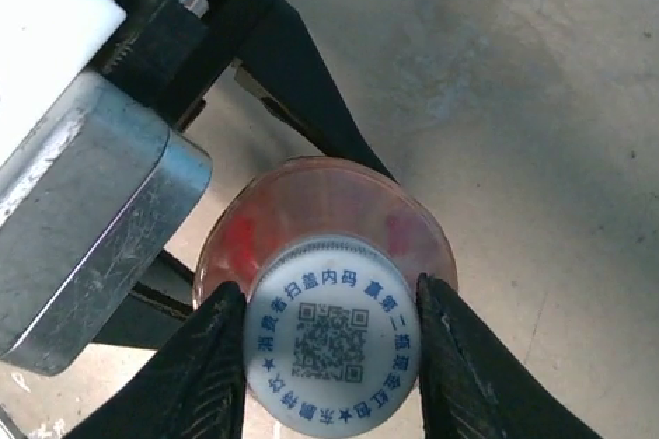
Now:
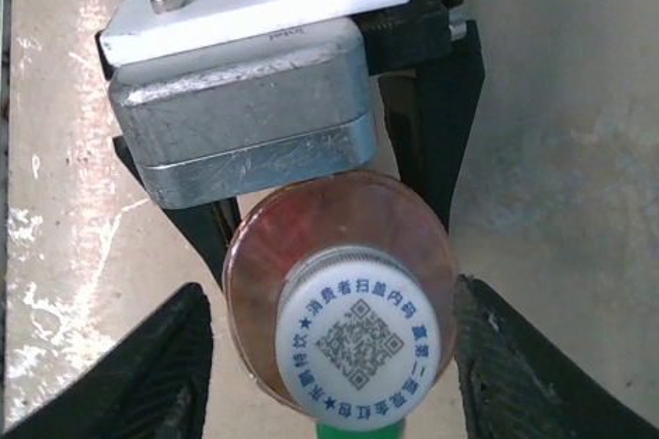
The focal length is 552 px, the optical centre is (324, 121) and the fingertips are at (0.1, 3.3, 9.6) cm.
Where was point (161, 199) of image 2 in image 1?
[47, 370]
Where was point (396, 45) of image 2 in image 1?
[151, 62]
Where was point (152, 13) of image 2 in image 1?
out of view
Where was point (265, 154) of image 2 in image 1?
[105, 254]
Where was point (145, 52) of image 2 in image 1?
out of view
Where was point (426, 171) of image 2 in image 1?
[320, 131]
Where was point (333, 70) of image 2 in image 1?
[94, 135]
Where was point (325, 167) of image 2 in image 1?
[172, 219]
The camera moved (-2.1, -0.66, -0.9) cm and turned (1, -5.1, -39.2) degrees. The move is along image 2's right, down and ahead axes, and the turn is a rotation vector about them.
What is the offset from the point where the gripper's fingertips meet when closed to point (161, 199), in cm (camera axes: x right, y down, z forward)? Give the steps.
In image 1: (47, 370)
Lens distortion: small
With the camera's turn undone = (47, 370) rotated by (-1, 5.1, 39.2) degrees = (10, 162)
Disparity in x = 10 - 161 = -151 px
Pixels from centre = 10 - 324 = -314 px
Depth = (focal length · move right - pixels from centre · move ahead) / disparity = (552 · (-2.1) - (-314) · (-0.9)) / (-151) = (-1159.2 - 282.6) / (-151) = -1441.8 / (-151) = 9.5 cm
Right of the camera = (x - centre x) · depth / focal length = (161 - 324) · 9.5 / 552 = -2.8 cm
Down from the camera = (y - centre y) · depth / focal length = (199 - 121) · 9.5 / 552 = 1.3 cm
From the fingertips = (right, down, depth) - fingertips = (-2.8, 1.3, 9.5) - (0.1, 3.3, 9.6) = (-2.9, -2.0, -0.1) cm
Between the fingers? maybe
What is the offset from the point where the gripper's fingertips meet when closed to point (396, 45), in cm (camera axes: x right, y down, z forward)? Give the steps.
In image 1: (151, 62)
Lens distortion: small
With the camera's turn undone = (151, 62) rotated by (-1, 5.1, 39.2) degrees = (271, -6)
Disparity in x = 271 - 396 = -125 px
Pixels from centre = 271 - 324 = -53 px
Depth = (focal length · move right - pixels from centre · move ahead) / disparity = (552 · (-2.1) - (-53) · (-0.9)) / (-125) = (-1159.2 - 47.7) / (-125) = -1206.9 / (-125) = 9.7 cm
Right of the camera = (x - centre x) · depth / focal length = (396 - 324) · 9.7 / 552 = 1.3 cm
Down from the camera = (y - centre y) · depth / focal length = (45 - 121) · 9.7 / 552 = -1.3 cm
From the fingertips = (right, down, depth) - fingertips = (1.3, -1.3, 9.7) - (0.1, 3.3, 9.6) = (1.2, -4.6, 0.1) cm
Between the fingers? no
